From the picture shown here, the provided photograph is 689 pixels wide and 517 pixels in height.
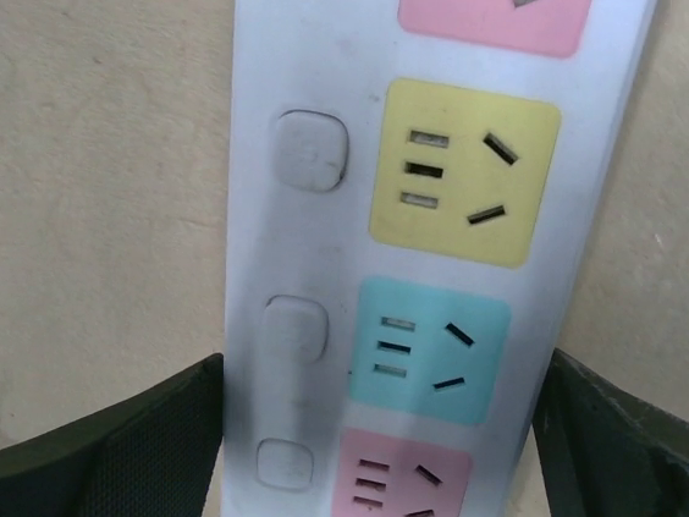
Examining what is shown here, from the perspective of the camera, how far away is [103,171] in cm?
15.9

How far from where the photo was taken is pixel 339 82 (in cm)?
10.4

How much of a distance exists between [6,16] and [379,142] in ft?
0.36

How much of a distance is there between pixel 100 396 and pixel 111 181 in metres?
0.08

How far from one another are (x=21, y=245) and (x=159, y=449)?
9.9 cm

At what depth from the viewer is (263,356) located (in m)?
0.13

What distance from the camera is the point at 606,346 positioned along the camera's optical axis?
5.46 inches

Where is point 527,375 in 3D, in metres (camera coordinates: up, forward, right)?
(-0.027, 0.117, 0.043)

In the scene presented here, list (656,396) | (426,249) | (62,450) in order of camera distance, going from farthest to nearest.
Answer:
(656,396) > (426,249) > (62,450)

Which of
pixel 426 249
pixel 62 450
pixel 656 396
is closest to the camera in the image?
pixel 62 450

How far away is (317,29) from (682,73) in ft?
0.28

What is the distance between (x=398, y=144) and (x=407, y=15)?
0.02 meters

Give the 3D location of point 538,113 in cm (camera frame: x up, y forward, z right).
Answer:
(2.8, 9.8, 3.8)

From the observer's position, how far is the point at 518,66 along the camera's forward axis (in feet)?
0.32

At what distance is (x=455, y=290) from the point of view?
4.47 inches

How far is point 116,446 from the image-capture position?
0.10 m

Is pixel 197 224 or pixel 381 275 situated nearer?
pixel 381 275

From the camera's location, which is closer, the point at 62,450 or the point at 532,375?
the point at 62,450

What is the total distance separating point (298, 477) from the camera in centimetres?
13.8

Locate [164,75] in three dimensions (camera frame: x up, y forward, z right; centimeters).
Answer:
(4.8, 14.5, -4.6)

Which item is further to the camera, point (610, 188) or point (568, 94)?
point (610, 188)

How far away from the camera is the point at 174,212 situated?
158mm

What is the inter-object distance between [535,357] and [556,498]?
0.108 ft
